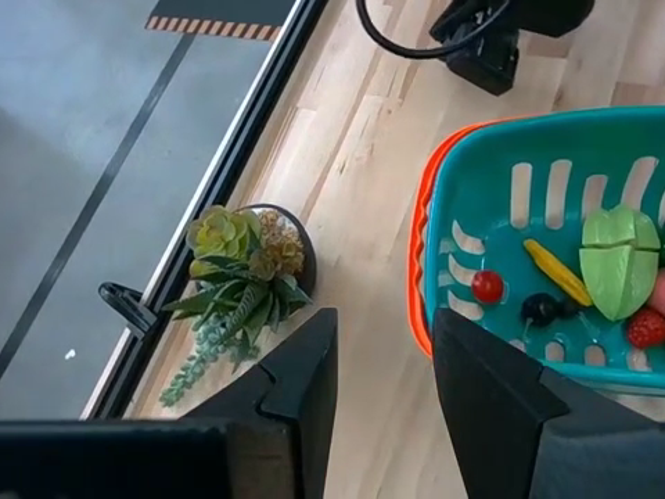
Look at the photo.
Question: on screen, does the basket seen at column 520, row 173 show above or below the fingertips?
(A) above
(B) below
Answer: A

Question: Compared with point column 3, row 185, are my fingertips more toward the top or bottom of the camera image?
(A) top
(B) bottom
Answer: B

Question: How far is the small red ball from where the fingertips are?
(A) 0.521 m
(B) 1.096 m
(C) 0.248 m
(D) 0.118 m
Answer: C

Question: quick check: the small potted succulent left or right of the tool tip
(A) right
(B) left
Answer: B

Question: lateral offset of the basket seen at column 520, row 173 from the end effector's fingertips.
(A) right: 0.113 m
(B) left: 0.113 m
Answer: A

